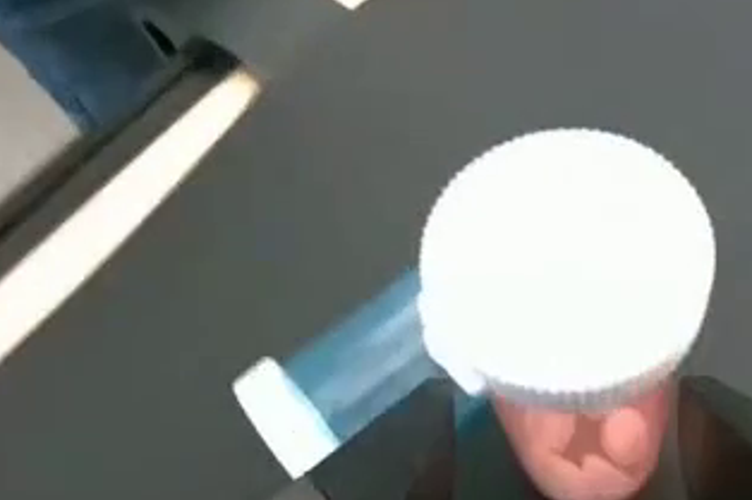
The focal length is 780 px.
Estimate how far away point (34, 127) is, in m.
1.394
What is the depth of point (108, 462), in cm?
13.1
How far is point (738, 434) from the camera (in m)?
0.084
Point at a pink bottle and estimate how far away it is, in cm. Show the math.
Position in the image: (575, 328)
Edges: (422, 266), (686, 351)
Size in the image = sqrt((686 - 422)^2 + (351 - 266)^2) = 277 px
True size ≈ 2.4 cm
Depth = focal length * true size / size in the image = 780 * 2.4 / 277 = 6.8 cm
